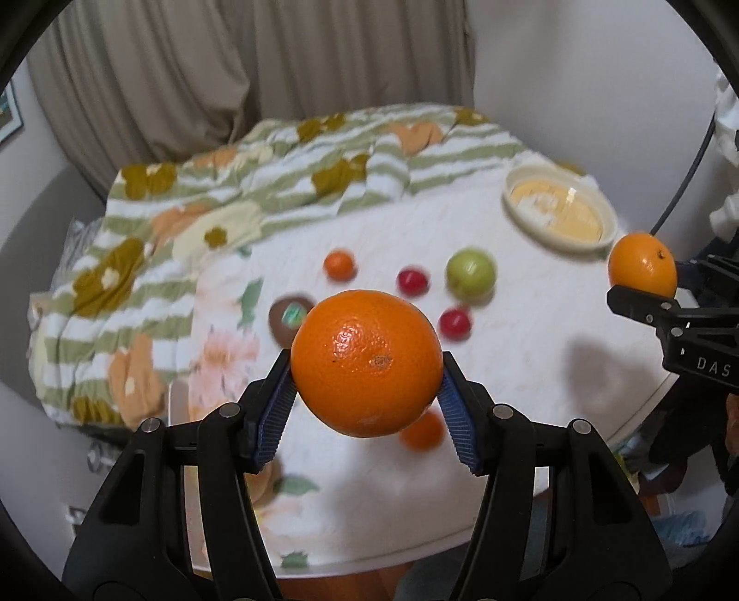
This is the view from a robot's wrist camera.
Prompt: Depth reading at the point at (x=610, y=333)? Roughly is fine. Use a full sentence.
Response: The camera sees the point at (x=610, y=333) at a depth of 24 cm.

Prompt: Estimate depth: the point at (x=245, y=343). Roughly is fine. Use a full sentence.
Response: The point at (x=245, y=343) sits 29 cm from the camera.

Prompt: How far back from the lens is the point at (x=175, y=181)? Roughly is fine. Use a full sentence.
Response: The point at (x=175, y=181) appears at a camera distance of 79 cm.

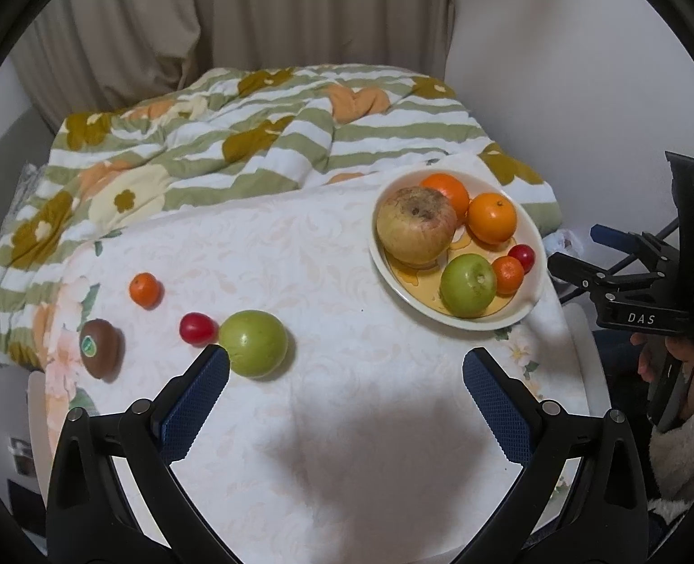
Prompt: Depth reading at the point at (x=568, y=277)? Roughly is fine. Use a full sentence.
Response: The camera sees the point at (x=568, y=277) at a depth of 15 cm.

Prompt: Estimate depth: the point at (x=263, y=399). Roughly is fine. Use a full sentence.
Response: The point at (x=263, y=399) sits 21 cm from the camera.

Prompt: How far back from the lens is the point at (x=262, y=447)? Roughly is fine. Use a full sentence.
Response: The point at (x=262, y=447) appears at a camera distance of 19 cm.

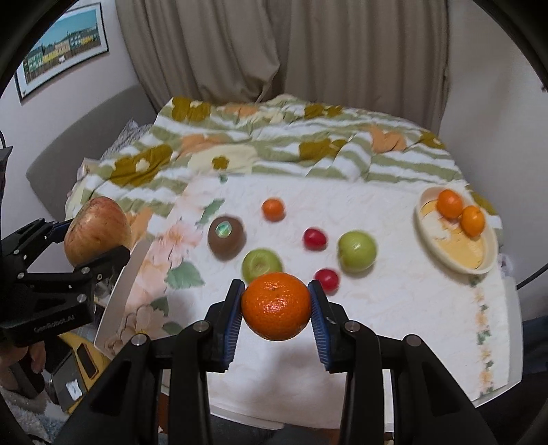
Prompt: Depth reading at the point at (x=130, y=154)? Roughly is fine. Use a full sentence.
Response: The camera sees the point at (x=130, y=154) at a depth of 81 cm.

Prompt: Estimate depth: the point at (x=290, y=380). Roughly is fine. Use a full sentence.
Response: The point at (x=290, y=380) sits 20 cm from the camera.

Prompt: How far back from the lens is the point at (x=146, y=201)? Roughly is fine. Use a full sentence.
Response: The point at (x=146, y=201) appears at a camera distance of 71 cm.

